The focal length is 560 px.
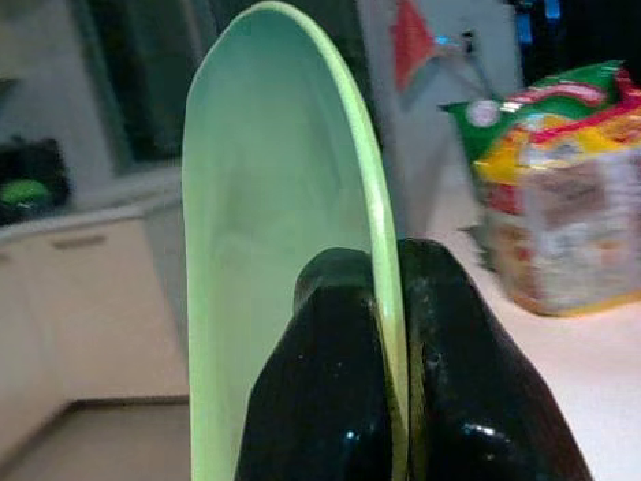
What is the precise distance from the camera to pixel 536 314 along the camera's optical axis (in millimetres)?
403

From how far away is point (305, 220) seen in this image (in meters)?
0.151

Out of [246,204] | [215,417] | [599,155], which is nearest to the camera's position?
[246,204]

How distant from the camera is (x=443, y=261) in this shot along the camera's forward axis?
0.078 m

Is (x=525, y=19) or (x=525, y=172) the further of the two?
(x=525, y=19)

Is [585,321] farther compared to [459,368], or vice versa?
[585,321]

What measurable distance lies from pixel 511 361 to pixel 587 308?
36.6cm

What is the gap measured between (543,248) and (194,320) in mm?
254

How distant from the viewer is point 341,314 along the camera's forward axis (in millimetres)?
67

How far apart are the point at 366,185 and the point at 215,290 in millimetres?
143

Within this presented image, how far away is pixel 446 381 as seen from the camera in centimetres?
6.0

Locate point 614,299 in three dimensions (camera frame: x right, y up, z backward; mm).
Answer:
(211, -43, -383)

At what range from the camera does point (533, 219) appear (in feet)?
1.208

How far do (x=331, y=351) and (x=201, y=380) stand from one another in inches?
6.78

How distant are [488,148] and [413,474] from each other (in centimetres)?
42.9

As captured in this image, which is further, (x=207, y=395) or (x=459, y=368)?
(x=207, y=395)

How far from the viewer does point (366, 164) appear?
8.2 centimetres

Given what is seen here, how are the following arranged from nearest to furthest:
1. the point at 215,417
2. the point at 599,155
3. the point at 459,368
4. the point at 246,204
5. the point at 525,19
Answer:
1. the point at 459,368
2. the point at 246,204
3. the point at 215,417
4. the point at 599,155
5. the point at 525,19

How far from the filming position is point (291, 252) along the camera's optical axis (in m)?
0.162

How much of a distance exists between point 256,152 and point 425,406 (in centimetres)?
12.4

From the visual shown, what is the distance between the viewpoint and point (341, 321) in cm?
6.6

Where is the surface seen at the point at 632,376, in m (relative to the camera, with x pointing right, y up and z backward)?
(0.179, -0.078, -0.306)

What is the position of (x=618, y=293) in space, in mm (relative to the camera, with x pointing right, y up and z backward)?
(213, -38, -382)
